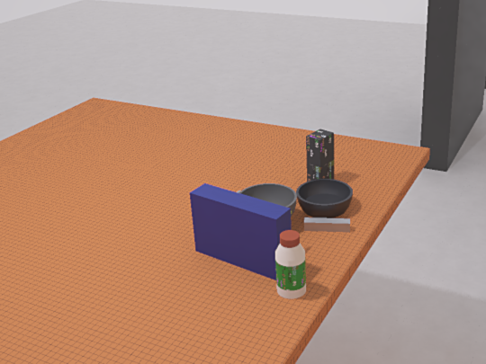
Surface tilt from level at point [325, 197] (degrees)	2 deg
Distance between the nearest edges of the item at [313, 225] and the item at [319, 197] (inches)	0.8 inches
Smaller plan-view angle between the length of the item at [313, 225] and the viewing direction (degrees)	78 deg
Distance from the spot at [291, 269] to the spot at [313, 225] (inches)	8.1 inches
